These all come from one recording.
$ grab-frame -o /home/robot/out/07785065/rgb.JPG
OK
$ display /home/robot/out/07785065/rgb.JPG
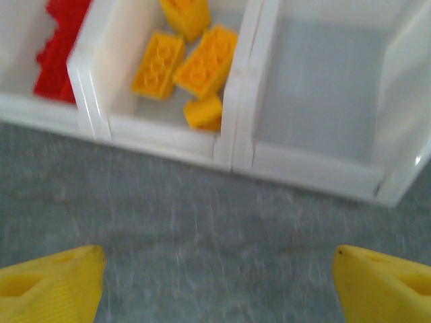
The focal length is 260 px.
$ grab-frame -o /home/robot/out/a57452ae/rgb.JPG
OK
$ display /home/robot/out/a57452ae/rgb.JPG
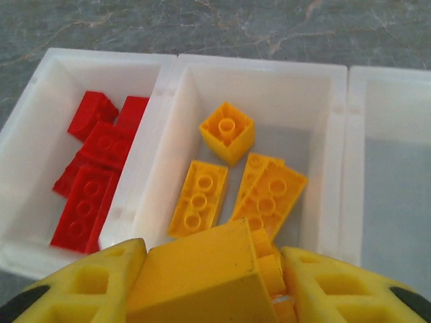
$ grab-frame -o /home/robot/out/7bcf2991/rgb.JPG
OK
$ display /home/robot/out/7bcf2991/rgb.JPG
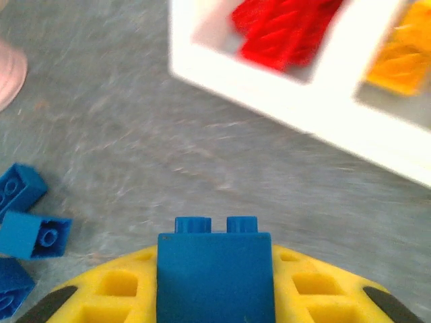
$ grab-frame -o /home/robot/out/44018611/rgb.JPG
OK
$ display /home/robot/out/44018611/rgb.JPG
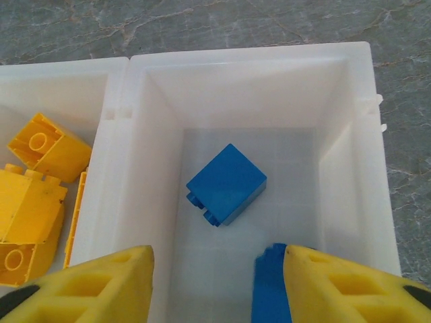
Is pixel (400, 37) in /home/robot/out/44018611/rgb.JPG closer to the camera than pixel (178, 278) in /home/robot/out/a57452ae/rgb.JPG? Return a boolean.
false
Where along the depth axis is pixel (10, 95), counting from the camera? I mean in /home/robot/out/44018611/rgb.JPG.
6.5 inches
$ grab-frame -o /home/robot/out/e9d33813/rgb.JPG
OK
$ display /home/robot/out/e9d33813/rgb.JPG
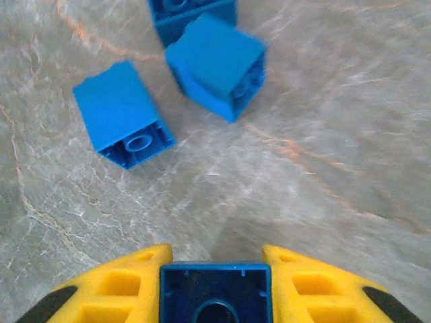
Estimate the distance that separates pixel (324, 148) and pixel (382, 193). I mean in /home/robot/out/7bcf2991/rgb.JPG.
1.9 inches
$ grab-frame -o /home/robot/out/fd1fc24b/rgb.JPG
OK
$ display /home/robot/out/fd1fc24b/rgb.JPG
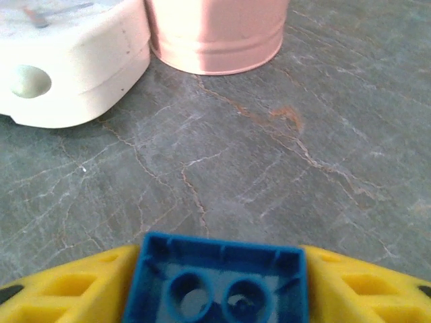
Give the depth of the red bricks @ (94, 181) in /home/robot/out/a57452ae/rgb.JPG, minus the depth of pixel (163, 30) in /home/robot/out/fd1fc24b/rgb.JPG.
2.4 inches
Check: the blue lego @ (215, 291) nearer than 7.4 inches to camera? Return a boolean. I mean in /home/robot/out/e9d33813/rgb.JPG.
true
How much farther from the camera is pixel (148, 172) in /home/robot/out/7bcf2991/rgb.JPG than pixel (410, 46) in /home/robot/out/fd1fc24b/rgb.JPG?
2.0 inches
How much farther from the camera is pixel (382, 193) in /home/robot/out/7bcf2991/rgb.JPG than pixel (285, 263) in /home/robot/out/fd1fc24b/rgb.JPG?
3.7 inches
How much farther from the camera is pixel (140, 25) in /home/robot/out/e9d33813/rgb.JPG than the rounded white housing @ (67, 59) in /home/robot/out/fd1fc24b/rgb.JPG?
2.9 inches
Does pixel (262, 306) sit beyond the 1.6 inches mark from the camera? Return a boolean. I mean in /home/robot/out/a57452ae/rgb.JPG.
true
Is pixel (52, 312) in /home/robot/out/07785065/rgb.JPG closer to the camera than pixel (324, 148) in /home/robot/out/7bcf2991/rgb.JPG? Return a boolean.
true
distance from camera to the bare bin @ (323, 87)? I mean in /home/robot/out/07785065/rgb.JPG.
9.5 inches
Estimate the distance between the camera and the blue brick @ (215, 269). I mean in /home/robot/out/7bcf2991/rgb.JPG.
2.7 inches
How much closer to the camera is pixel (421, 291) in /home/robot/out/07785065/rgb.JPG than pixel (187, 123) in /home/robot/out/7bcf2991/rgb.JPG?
6.2 inches
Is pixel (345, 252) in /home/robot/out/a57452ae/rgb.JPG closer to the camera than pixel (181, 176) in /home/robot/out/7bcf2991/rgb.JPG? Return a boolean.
true
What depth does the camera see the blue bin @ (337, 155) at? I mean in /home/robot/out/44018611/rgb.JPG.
5.5 inches
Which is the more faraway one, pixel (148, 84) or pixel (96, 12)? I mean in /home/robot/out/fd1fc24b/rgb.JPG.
pixel (148, 84)
